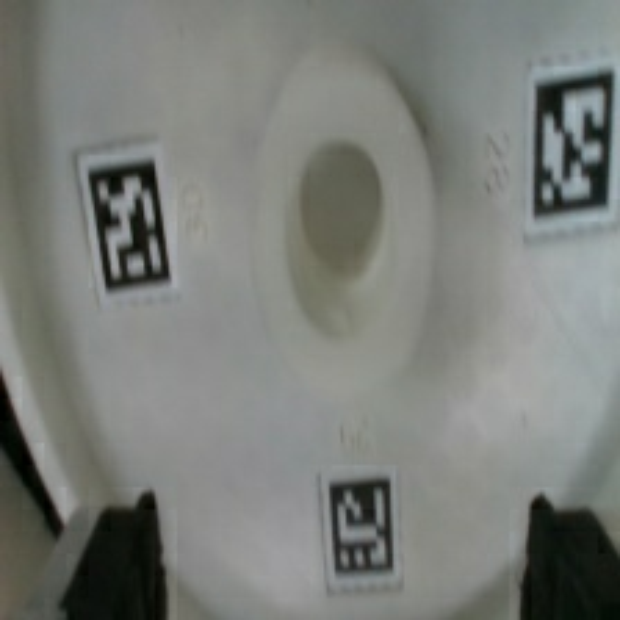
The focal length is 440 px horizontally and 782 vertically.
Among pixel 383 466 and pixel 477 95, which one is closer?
pixel 477 95

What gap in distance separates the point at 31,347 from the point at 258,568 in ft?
0.262

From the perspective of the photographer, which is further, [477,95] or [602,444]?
[602,444]

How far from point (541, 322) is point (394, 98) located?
0.194ft

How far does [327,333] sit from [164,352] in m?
0.051

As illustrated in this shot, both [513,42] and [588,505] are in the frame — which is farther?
[588,505]

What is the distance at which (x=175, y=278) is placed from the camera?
0.131 m

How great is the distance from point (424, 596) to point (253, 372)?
2.87 inches

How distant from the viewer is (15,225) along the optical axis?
0.418 ft

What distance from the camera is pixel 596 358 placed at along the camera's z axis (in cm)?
13.2

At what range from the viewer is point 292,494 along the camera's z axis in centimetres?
14.4

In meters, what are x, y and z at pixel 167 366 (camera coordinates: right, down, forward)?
(-0.046, 0.011, 0.137)

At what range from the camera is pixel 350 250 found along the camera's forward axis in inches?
5.03

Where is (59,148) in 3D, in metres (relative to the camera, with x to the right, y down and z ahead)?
(-0.072, -0.025, 0.124)

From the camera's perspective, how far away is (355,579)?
149 mm

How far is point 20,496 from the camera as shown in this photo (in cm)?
14.9

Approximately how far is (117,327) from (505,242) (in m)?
0.116

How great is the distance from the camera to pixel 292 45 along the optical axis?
4.60 inches

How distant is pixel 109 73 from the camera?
11.9cm

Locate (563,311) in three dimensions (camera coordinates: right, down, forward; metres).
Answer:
(0.073, 0.001, 0.129)
